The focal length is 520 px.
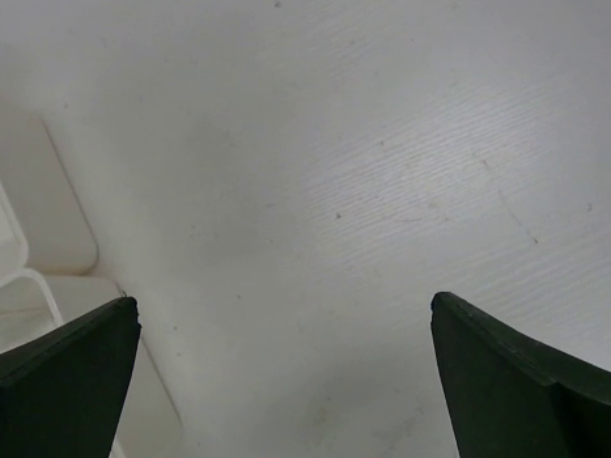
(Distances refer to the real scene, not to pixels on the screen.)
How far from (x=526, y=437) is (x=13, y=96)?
16.78 inches

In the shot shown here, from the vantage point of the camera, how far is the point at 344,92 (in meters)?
0.35

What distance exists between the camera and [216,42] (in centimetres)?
36.5

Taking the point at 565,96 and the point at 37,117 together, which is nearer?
the point at 565,96

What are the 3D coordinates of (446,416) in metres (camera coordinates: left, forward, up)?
(-0.089, 0.321, -0.118)

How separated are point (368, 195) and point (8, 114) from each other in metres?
0.24

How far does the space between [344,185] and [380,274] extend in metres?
0.06

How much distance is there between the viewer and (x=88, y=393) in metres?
0.11

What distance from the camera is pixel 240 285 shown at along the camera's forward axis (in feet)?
1.15

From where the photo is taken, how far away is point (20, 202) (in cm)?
29.7

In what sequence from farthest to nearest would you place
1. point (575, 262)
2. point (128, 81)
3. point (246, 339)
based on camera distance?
point (128, 81), point (246, 339), point (575, 262)

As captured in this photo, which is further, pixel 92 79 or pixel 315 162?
pixel 92 79

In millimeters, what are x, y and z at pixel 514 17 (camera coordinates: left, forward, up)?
(-133, 329, 134)

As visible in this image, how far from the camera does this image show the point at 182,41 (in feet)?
1.22

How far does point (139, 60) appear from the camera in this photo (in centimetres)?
37.6

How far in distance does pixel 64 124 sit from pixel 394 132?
0.795 feet

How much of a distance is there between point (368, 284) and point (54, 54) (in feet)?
0.95

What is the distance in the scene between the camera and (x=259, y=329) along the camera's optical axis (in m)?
0.35

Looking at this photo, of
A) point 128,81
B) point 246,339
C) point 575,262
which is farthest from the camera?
point 128,81

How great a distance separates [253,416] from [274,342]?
0.172 feet

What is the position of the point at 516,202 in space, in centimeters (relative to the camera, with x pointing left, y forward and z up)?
(-13.1, 32.2, 1.7)

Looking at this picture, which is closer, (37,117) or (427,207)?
(427,207)

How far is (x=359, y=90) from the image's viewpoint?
34.5 centimetres
